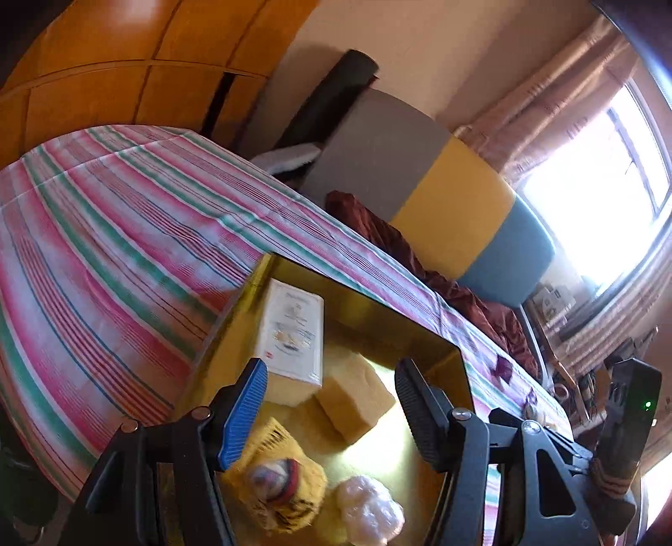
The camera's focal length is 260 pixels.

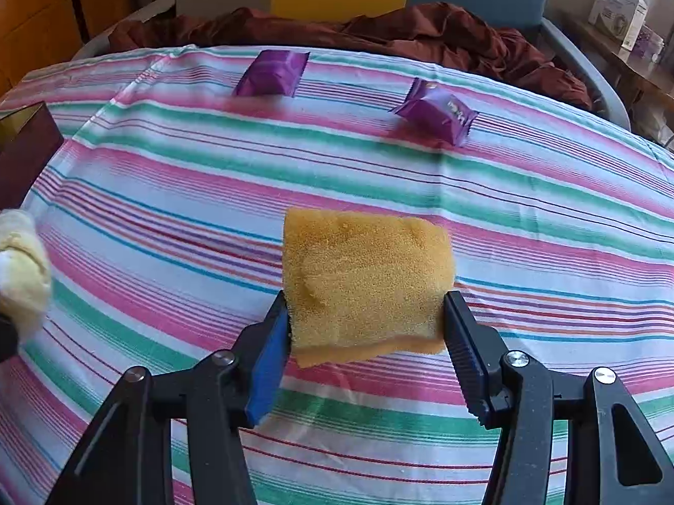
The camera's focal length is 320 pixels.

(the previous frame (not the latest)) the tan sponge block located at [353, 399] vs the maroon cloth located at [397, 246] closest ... tan sponge block
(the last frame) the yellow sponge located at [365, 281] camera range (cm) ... 11.3
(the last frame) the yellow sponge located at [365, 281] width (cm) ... 6.5
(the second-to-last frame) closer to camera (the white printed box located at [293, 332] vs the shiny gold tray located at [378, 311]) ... white printed box
